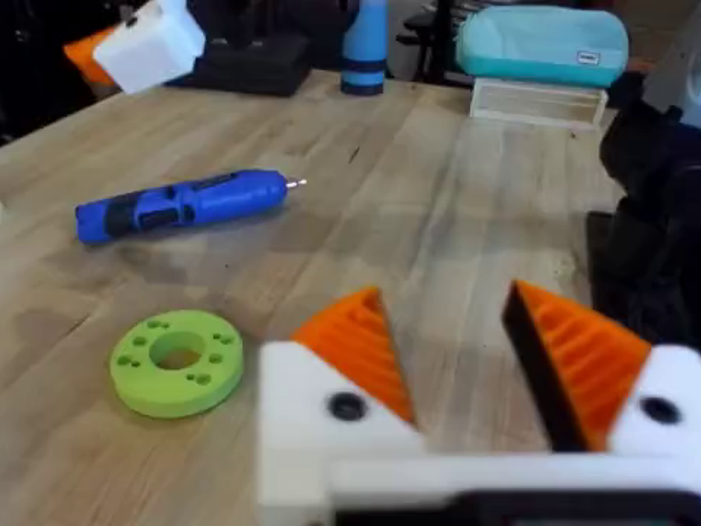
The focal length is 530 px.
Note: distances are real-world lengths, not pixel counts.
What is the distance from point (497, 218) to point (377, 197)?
0.425 feet

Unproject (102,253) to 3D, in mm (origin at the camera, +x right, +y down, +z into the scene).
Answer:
(-228, -9, 478)

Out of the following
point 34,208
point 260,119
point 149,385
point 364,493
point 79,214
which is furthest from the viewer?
point 260,119

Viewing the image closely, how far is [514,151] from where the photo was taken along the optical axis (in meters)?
0.725

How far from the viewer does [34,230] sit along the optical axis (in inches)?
19.83

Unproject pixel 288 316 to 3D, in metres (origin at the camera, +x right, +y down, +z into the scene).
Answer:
(-0.050, 0.043, 0.425)

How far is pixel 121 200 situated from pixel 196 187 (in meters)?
0.070

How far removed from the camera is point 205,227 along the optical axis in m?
0.526

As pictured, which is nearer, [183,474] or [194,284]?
[183,474]

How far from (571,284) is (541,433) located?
0.591 feet

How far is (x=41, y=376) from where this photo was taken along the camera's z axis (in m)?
0.356

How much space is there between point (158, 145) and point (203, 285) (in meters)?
0.317

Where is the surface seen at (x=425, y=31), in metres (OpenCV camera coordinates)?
(0.245, -0.760, 1.772)

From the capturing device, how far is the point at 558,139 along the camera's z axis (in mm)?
768

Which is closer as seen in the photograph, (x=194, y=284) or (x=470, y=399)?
(x=470, y=399)

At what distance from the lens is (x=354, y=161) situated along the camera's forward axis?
67.2 centimetres

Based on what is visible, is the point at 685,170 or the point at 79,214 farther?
the point at 79,214

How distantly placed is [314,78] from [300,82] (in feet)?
0.194

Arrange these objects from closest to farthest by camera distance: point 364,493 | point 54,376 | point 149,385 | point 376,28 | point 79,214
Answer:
point 364,493 → point 149,385 → point 54,376 → point 79,214 → point 376,28

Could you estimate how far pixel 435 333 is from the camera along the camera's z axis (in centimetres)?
42.1

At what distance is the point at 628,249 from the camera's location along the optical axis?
0.454 meters

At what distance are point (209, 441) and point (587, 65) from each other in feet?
2.310

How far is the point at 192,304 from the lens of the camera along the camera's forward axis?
1.406 feet
